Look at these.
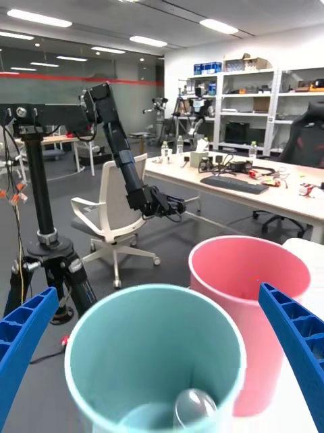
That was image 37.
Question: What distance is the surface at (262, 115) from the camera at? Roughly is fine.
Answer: 639 cm

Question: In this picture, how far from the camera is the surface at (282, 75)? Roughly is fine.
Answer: 596 cm

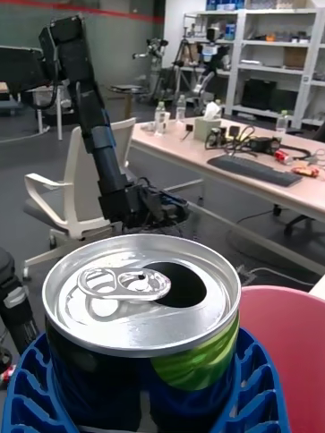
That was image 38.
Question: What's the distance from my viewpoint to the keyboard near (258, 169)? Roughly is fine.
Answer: 168 cm

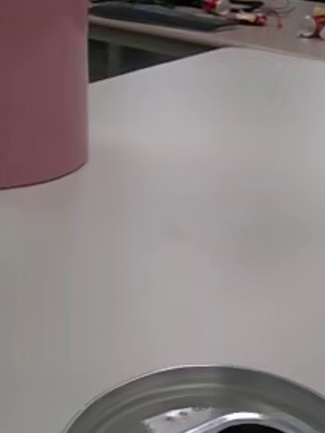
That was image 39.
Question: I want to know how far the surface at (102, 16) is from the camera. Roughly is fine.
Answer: 187 cm

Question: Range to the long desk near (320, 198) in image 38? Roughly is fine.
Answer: 145 cm

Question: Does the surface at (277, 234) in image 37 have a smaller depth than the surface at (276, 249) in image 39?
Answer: no

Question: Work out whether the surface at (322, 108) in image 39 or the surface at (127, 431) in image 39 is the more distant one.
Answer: the surface at (322, 108) in image 39

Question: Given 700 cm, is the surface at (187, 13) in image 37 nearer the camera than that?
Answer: yes

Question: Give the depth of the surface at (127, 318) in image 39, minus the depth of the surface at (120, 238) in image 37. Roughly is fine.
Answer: -176 cm

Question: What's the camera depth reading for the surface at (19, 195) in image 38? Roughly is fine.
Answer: 312 cm

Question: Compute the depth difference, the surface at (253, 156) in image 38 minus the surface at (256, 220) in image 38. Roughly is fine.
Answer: -104 cm

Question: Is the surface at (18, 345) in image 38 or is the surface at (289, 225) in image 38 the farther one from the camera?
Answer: the surface at (289, 225) in image 38

